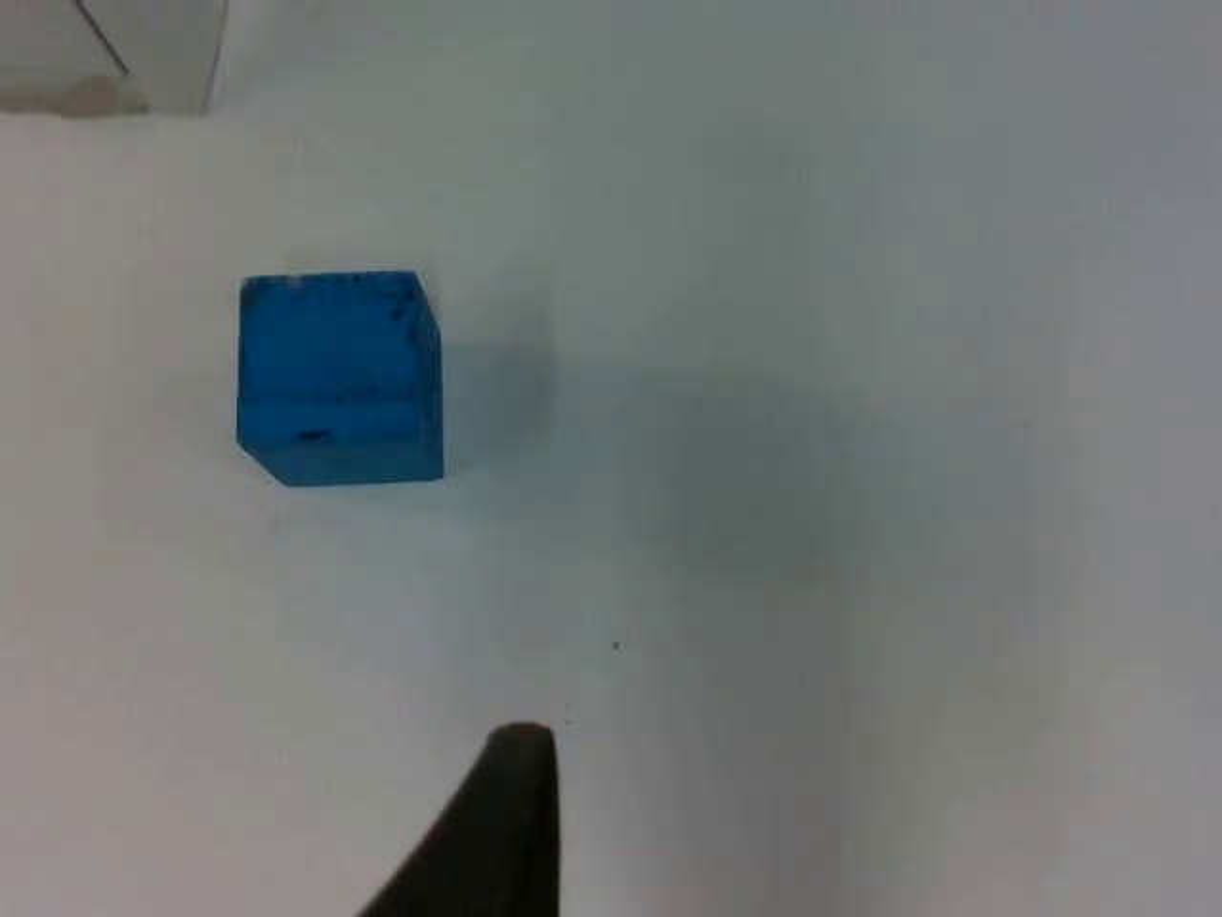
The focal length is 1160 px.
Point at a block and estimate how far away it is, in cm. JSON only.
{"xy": [340, 375], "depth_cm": 32.5}
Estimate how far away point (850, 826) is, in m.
0.339
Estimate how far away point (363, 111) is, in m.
0.402
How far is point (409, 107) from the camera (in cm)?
40.2
